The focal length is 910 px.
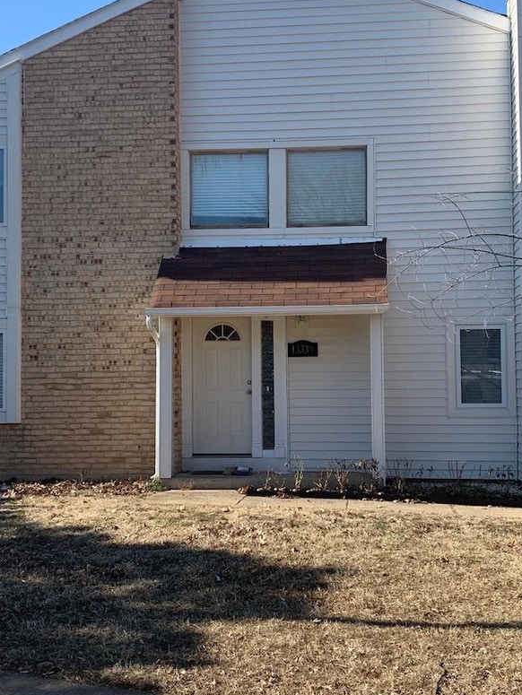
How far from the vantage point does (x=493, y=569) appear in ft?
24.4

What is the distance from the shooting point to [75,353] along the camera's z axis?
13594 mm

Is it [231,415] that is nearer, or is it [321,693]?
[321,693]

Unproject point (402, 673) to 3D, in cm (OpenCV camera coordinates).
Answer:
(80, 185, 509)

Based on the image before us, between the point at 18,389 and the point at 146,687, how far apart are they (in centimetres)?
926

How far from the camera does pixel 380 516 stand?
32.5 ft

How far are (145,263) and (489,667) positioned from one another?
940 cm

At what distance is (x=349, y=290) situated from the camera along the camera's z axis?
40.5 ft

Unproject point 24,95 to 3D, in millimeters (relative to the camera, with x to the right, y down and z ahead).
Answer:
(-3603, -3845, 14052)

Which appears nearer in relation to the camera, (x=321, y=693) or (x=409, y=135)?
(x=321, y=693)

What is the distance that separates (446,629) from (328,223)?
8626 mm

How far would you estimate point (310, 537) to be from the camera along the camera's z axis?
343 inches

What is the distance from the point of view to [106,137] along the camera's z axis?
1377 cm

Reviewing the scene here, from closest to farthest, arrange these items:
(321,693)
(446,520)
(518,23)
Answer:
(321,693), (446,520), (518,23)

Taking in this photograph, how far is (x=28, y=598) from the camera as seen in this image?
6722 mm

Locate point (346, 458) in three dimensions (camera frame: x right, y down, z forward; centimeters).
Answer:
(127, 165, 1338)

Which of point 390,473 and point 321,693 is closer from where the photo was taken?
point 321,693

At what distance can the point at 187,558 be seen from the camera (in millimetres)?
7927

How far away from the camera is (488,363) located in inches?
522

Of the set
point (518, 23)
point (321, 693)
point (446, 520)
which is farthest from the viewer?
point (518, 23)

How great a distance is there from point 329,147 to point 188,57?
258 centimetres

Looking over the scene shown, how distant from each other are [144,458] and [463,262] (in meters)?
5.50

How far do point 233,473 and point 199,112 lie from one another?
5467mm
